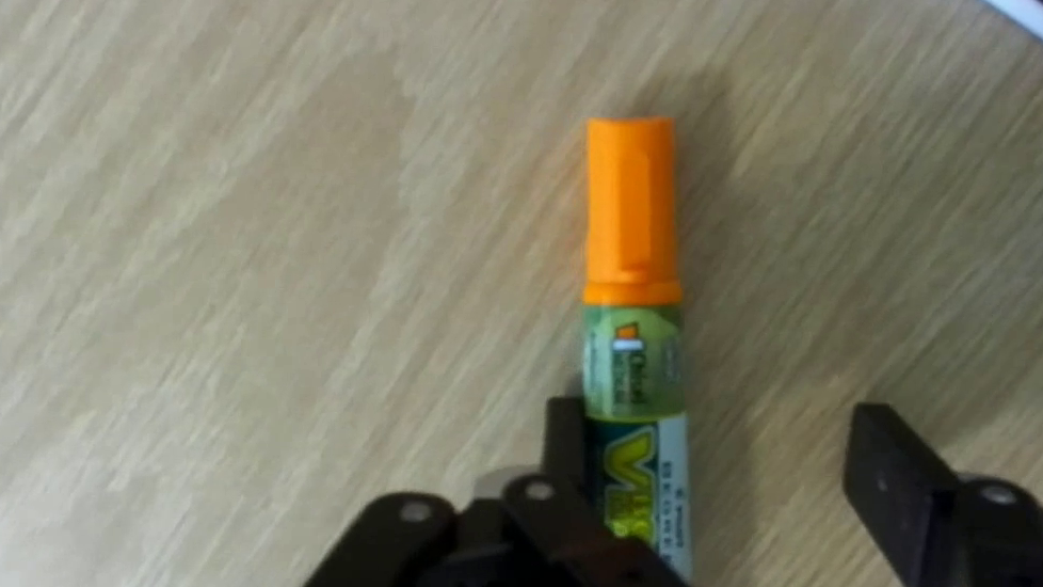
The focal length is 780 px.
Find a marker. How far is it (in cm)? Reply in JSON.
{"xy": [631, 296], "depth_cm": 15.6}
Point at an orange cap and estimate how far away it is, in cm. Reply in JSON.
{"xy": [631, 173], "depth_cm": 15.4}
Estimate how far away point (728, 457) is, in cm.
17.5
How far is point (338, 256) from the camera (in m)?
0.164
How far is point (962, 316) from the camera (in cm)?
17.2
